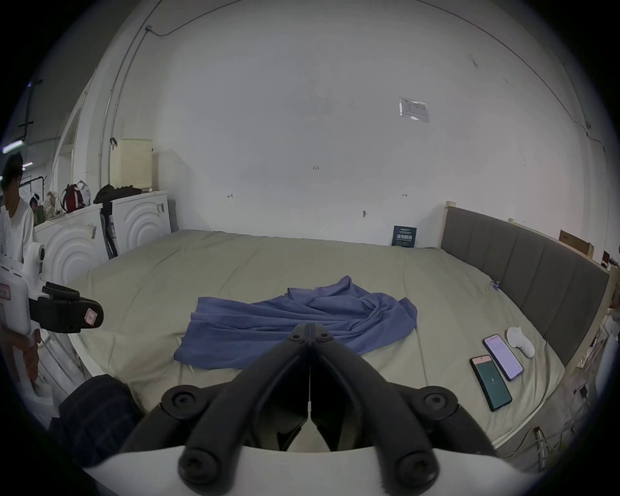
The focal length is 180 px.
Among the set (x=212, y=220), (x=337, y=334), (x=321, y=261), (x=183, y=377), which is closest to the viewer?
(x=183, y=377)

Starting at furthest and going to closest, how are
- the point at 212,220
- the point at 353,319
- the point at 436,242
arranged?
the point at 212,220, the point at 436,242, the point at 353,319

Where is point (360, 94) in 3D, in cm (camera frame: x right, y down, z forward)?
(33.8, -103.7, 92.2)

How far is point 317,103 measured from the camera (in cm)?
98.2

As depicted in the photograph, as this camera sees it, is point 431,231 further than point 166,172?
No

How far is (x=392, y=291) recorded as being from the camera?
1.929 ft

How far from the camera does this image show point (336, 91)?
936 mm

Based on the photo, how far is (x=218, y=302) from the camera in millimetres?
482

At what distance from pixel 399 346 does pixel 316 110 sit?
1326 millimetres

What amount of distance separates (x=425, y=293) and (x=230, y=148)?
57.85 inches

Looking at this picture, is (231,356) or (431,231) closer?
(231,356)

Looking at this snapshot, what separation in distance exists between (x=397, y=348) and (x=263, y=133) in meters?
1.37

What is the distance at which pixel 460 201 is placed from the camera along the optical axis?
1044 mm

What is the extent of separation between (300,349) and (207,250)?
3.173 feet

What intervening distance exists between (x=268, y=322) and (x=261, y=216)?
0.98 metres

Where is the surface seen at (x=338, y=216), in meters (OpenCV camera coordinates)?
(0.189, -0.211, 1.212)

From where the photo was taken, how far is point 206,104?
1.04 m

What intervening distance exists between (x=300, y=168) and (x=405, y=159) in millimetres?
711

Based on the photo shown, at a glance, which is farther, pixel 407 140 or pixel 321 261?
pixel 407 140

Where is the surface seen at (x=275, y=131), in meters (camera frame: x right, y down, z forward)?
(-0.236, -0.795, 1.079)

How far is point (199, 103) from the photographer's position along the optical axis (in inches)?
40.73

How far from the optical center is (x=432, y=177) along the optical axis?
1.03 metres

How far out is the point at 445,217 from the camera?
1.02 meters
